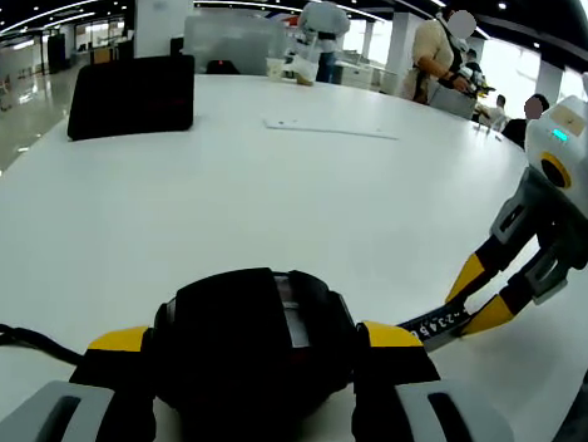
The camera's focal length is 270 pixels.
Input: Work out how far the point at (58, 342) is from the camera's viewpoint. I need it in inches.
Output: 4.2 in or so.
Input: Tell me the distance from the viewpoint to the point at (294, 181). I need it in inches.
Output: The camera is 12.4 in from the point at (294, 181).
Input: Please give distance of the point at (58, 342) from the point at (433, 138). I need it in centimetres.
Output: Somewhere around 80.5 cm.
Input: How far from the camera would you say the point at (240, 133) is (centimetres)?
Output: Its depth is about 40.9 cm.
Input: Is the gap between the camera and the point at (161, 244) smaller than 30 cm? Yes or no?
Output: Yes.
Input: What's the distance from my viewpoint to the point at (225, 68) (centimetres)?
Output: Somewhere near 93.4 cm.
